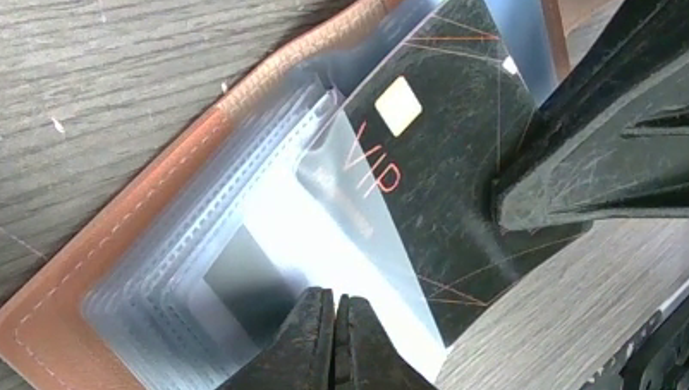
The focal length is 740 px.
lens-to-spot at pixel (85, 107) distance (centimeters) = 12
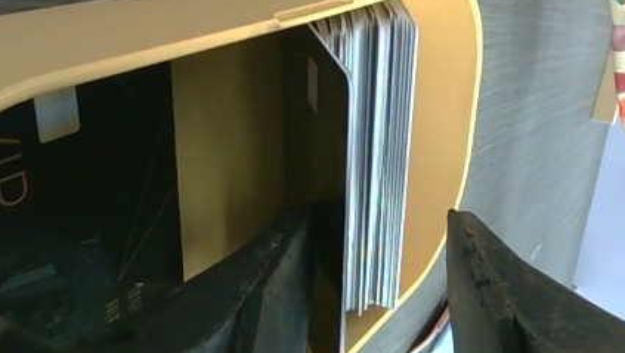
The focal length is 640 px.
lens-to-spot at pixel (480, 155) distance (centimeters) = 37
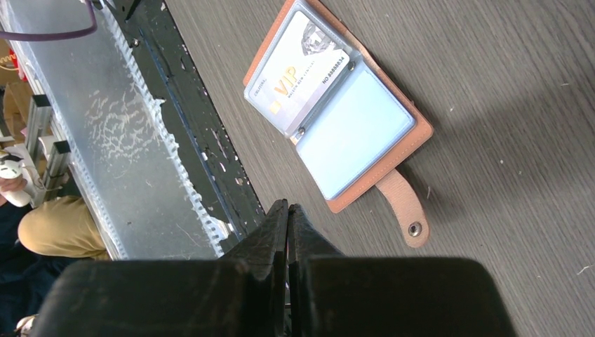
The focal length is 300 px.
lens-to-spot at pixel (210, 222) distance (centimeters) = 41
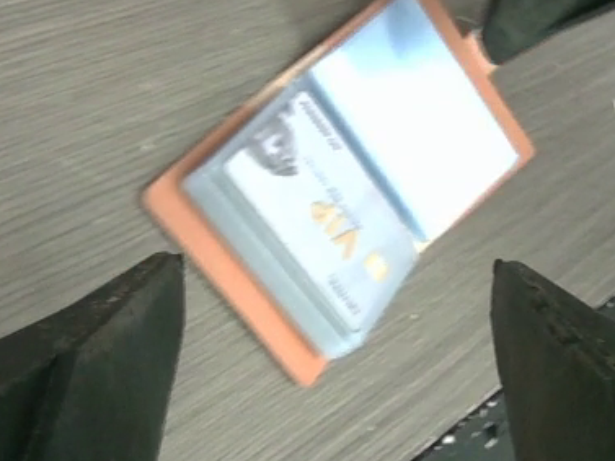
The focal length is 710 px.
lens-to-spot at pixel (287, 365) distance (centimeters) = 29
